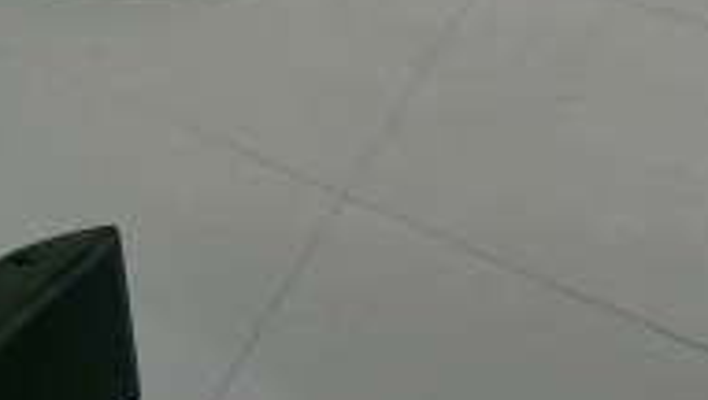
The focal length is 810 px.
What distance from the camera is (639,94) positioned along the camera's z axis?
0.22 m

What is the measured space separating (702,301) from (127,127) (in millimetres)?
165

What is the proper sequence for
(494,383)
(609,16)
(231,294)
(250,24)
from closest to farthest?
1. (494,383)
2. (231,294)
3. (609,16)
4. (250,24)

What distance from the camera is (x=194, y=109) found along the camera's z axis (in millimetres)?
241

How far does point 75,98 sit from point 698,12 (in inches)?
7.31

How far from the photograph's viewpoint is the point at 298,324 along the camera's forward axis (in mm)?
203

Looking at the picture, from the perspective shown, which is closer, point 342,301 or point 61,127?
point 342,301

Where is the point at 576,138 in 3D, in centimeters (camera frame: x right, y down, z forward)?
(6.1, -1.7, 21.4)

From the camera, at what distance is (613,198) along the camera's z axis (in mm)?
204

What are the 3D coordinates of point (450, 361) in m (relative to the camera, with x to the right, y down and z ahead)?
(0.024, 0.039, 0.192)

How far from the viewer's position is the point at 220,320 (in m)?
0.21

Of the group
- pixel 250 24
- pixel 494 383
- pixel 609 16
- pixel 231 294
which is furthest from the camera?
pixel 250 24

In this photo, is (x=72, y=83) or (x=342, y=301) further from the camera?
(x=72, y=83)

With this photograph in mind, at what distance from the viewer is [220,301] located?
210 mm

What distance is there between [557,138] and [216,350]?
105mm

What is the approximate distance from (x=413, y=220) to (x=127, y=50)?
0.11m

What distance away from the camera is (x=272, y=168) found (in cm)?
22.7

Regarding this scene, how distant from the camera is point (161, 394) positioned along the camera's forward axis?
0.20 m

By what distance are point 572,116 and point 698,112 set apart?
0.03 m

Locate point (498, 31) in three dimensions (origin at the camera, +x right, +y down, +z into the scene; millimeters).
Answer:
(43, -50, 236)

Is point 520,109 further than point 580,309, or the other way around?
point 520,109

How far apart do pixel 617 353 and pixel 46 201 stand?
159 millimetres

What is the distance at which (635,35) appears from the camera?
0.23 m
